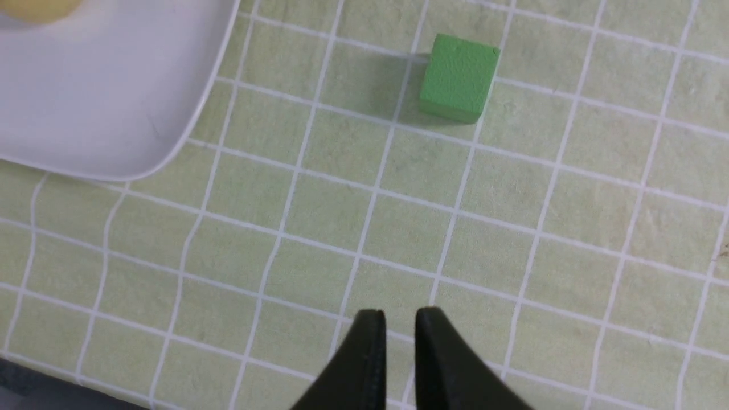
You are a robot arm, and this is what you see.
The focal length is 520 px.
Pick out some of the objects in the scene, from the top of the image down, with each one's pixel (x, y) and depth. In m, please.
green block: [459, 73]; 0.271 m
white plate: [111, 90]; 0.315 m

